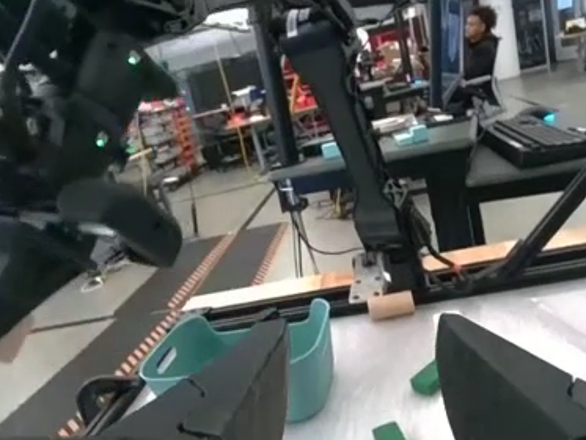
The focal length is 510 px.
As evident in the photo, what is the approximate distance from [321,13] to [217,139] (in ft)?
18.534

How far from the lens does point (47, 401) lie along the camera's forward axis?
99.27 inches

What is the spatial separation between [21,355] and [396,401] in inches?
127.73

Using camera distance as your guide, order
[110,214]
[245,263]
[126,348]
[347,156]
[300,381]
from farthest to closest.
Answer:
[245,263], [126,348], [347,156], [300,381], [110,214]

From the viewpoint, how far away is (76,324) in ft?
11.146

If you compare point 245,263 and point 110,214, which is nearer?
point 110,214

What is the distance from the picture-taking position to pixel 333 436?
48.8 cm

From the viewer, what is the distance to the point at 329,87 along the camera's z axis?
1.907 feet

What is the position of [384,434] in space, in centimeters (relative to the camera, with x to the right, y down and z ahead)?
(8.4, 19.7, 45.4)

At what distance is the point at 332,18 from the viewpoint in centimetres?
53.0

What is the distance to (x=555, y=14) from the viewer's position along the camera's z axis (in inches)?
196.15

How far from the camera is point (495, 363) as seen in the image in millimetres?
78

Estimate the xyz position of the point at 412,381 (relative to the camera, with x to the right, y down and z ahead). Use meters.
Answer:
(0.125, 0.168, 0.517)

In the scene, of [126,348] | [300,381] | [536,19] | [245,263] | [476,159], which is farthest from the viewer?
[536,19]

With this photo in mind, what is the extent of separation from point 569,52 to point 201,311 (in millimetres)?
5474

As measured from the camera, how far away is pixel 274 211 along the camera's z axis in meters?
4.845

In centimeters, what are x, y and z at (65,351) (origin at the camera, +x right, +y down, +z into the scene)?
(-134.7, 78.0, 303.5)

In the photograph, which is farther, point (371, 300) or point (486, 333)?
point (371, 300)

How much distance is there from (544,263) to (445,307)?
0.498ft

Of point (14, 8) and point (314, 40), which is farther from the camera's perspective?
point (314, 40)

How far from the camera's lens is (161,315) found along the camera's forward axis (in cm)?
318.1

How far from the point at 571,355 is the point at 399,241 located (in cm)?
24.5

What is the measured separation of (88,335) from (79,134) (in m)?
3.175
